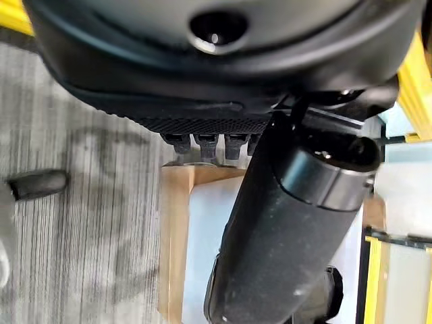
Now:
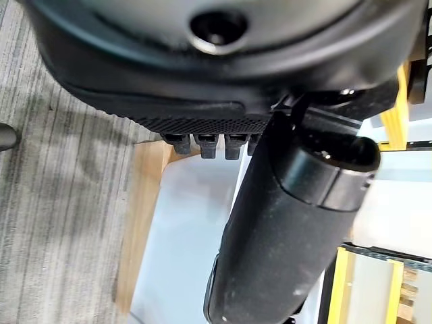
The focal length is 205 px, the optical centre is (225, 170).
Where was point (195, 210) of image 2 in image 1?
hidden
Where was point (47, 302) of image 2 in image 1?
[102, 315]
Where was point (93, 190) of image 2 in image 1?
[130, 213]
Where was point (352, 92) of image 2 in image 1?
on the gripper
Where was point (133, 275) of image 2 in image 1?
[173, 288]
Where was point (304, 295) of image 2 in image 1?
on the gripper
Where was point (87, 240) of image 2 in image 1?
[130, 258]
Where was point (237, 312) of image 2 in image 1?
on the gripper
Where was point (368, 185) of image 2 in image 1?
on the gripper
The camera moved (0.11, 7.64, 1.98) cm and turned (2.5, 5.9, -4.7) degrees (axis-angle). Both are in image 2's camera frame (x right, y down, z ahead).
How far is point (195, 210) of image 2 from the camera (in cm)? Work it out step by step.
Match in image 1: hidden, so can't triangulate
Depth ~ 38.2 cm
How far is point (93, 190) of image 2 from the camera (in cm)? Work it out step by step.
Match in image 1: (130, 213)
Lens distortion: small
Corrected for the turn = (130, 213) rotated by (-2.5, -5.9, 4.7) degrees = (98, 216)
Parallax in y = 216 - 190 = 26 px
Pixels from centre = 216 - 170 = 46 px
Depth = (focal length * move down - pixels from centre * move ahead) / parallax = (205 * 7.64 - 46 * 1.98) / 26 = (1566.2 - 91.08) / 26 = 1475.12 / 26 = 56.7 cm
